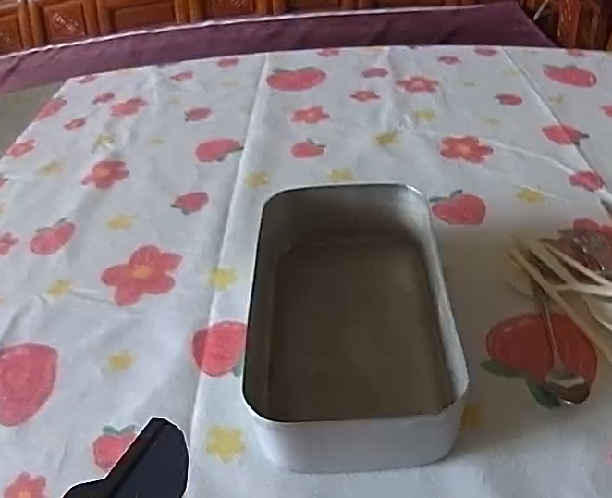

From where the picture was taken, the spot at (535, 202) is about 48.5cm away.
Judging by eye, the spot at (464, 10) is 127.0cm from the camera.
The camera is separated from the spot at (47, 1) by 137.2cm.
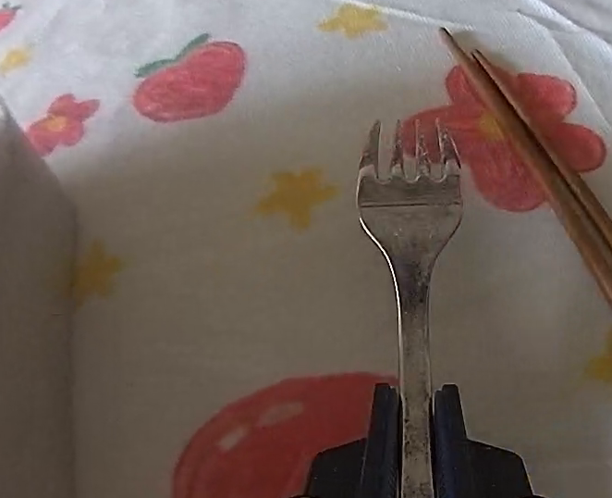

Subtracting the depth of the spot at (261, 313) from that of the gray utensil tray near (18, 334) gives -2.5cm.
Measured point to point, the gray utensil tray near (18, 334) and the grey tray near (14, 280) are 1.4cm apart.
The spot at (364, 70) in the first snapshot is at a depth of 73.9cm.
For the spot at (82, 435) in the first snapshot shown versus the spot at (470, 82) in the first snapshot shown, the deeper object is the spot at (470, 82) in the first snapshot shown.
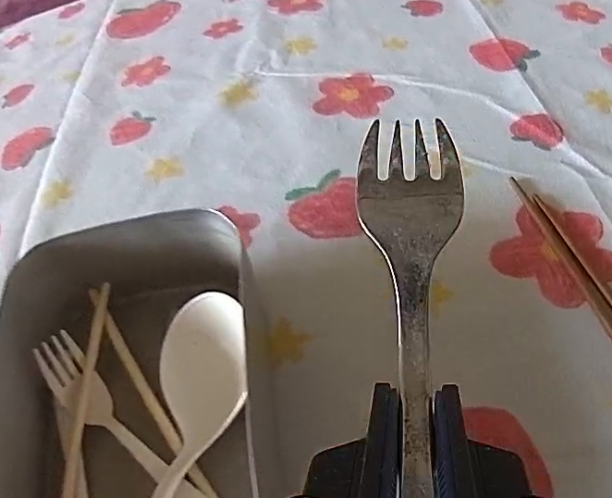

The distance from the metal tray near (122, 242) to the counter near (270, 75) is 20.6cm.
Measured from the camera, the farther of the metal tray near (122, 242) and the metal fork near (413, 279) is the metal tray.
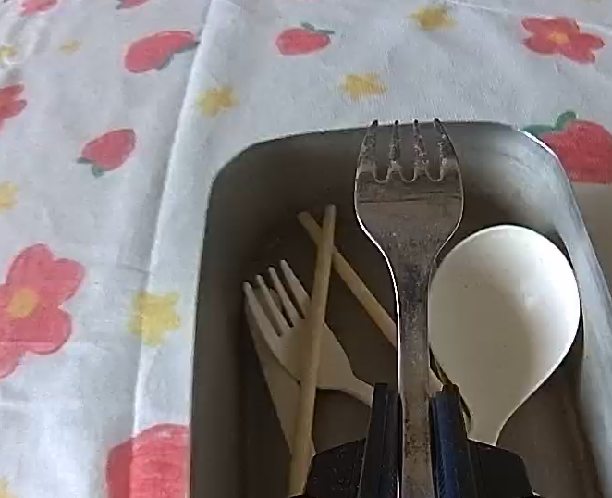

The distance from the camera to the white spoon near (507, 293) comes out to 18.6cm.
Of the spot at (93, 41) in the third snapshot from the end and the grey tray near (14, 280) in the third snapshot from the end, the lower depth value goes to the grey tray near (14, 280) in the third snapshot from the end.
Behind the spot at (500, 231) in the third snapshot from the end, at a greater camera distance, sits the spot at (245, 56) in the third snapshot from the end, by 6.1cm.
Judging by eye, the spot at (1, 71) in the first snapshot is 129.1cm from the camera.
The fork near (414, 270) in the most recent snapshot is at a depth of 13.5cm.
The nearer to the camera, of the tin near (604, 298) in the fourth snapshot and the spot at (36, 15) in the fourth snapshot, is the tin near (604, 298) in the fourth snapshot.
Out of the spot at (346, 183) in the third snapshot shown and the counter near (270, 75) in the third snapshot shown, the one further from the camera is the counter near (270, 75) in the third snapshot shown.
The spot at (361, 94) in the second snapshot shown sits 20.2cm from the camera.
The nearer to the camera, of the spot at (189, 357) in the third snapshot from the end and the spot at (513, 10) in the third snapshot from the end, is the spot at (189, 357) in the third snapshot from the end.
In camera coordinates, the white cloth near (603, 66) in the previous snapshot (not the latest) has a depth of 37.8cm.
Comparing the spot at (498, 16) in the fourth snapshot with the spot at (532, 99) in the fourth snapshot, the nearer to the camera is the spot at (532, 99) in the fourth snapshot.
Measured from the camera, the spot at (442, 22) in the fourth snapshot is 33.5cm away.
